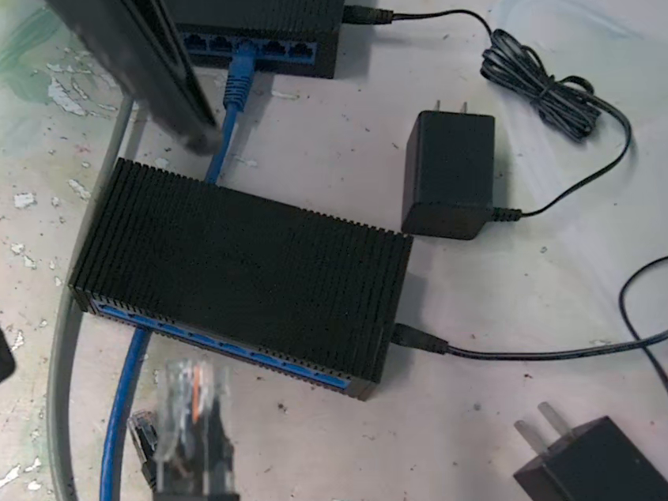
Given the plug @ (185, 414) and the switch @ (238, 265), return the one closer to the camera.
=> The plug.
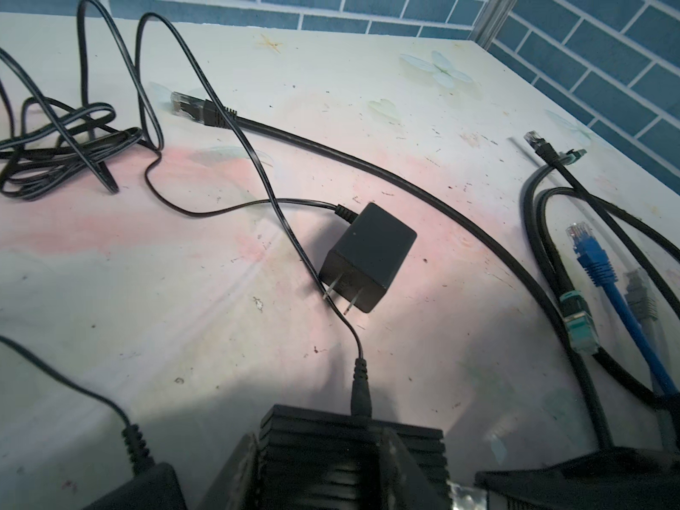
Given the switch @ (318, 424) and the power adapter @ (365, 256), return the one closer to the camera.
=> The switch.
